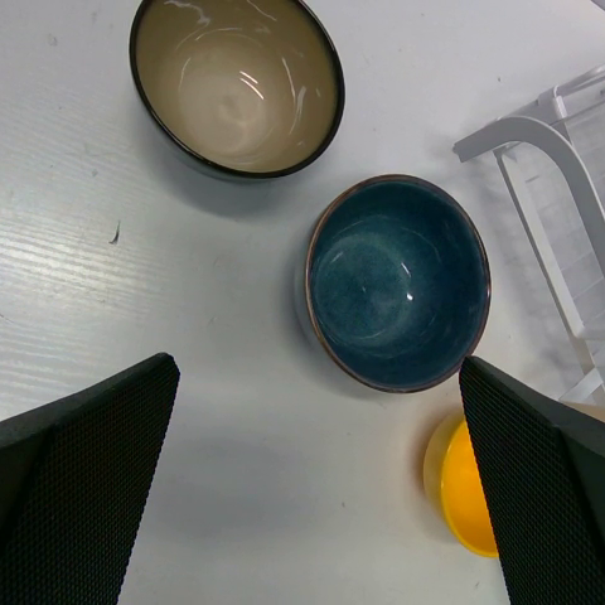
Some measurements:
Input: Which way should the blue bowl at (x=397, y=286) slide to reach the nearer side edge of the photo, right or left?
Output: right
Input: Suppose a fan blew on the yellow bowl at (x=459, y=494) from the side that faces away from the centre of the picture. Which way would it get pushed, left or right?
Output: left
